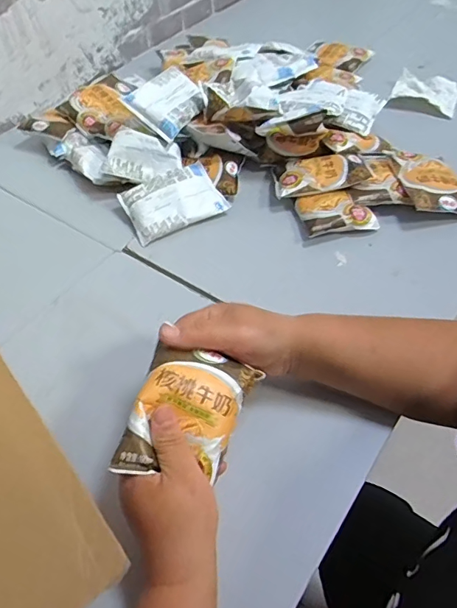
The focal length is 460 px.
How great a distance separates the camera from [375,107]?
713mm

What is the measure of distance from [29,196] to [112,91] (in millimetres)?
244

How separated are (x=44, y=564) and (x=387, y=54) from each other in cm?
135.4

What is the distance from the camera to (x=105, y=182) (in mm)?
685

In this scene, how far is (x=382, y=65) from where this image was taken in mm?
1253

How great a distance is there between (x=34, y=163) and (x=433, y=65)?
1045mm

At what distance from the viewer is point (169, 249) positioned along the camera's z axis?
0.617m

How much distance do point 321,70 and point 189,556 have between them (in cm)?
81.3

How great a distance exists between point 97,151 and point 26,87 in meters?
0.241

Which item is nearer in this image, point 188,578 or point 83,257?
point 188,578

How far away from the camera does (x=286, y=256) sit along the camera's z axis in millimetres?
610

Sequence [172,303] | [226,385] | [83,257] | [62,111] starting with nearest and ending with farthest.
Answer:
[226,385] → [172,303] → [83,257] → [62,111]

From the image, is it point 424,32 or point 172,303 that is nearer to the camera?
point 172,303

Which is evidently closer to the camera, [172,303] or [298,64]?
[172,303]

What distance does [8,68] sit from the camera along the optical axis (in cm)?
79.4

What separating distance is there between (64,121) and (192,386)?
0.597 m

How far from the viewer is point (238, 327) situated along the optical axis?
1.291 ft

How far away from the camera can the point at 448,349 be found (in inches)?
15.98

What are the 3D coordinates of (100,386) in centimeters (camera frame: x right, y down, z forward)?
(-13.8, 9.0, 50.0)

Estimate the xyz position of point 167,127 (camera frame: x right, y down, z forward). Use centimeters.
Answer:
(-8.7, -25.2, 66.1)

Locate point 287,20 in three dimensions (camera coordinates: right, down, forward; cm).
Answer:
(18.5, -89.3, 145.7)

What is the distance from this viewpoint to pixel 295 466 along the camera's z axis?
1.418 feet

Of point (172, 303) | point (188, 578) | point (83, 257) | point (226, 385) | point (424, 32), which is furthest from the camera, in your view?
point (424, 32)
